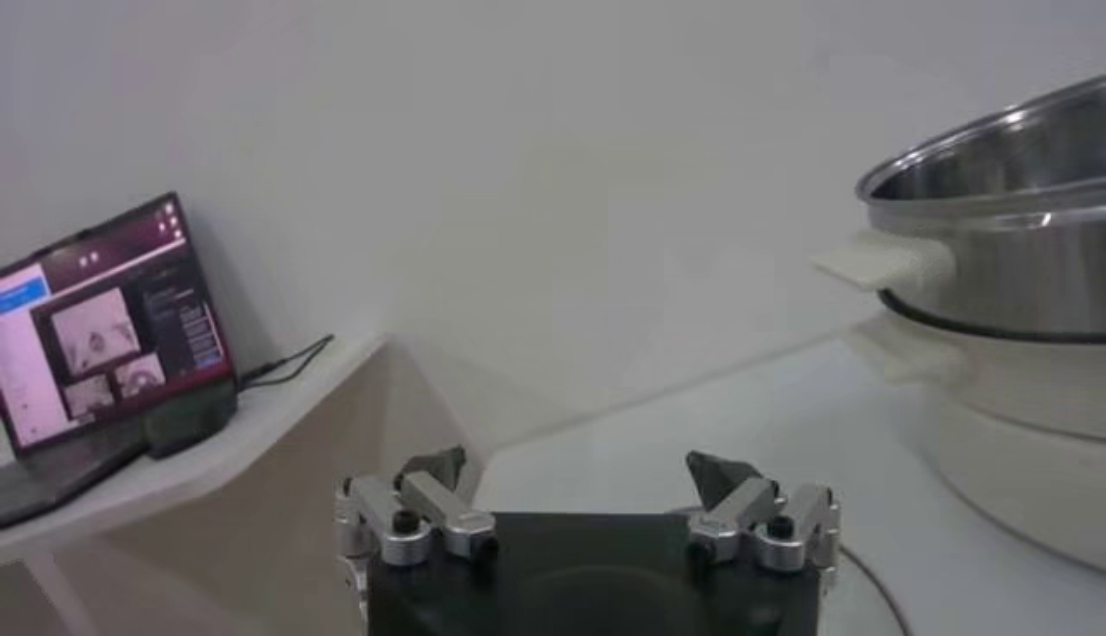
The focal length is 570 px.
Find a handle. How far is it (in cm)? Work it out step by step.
Location: (885, 260)
Edge pixels: (811, 260), (954, 260)
Size in the image = 954 - 811 = 143 px
Physical size ≈ 8.5 cm
Distance from the camera = focal length × physical size / size in the image = 570 × 8.5 / 143 = 33.9 cm
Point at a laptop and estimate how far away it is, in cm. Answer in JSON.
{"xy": [113, 343], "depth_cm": 72.3}
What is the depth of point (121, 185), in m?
0.72
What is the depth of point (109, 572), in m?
0.87
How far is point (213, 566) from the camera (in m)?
0.85
